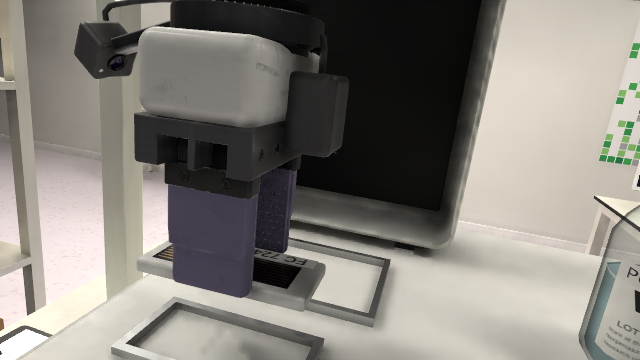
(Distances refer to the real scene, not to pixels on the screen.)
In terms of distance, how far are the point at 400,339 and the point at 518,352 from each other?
79 millimetres

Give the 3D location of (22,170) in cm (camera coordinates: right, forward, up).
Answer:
(-89.9, 120.8, 2.9)

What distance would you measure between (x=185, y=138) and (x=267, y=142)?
0.105 feet

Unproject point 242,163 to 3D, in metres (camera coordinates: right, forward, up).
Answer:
(-0.029, 0.151, 0.006)

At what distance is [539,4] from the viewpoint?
3.397 meters

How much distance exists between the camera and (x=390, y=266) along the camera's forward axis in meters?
0.368

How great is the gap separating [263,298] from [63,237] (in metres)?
3.339

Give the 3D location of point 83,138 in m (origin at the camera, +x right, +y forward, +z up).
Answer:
(-3.006, 5.077, 0.528)

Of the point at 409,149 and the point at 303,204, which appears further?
the point at 303,204

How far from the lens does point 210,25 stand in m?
0.156

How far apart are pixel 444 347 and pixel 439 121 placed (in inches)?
9.03

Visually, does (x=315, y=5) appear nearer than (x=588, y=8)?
Yes

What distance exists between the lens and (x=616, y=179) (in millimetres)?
3524

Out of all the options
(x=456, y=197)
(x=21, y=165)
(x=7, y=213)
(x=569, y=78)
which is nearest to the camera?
(x=456, y=197)

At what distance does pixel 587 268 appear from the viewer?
0.412 metres

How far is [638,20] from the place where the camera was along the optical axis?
3.233m

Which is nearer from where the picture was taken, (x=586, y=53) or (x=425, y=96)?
(x=425, y=96)

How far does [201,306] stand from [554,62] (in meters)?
3.982

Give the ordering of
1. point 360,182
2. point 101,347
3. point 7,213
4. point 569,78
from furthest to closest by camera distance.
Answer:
point 569,78
point 7,213
point 360,182
point 101,347

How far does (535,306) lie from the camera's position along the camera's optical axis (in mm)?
326

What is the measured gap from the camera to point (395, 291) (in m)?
0.326

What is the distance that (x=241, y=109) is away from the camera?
14.6cm

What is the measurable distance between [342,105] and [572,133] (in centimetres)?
404.4
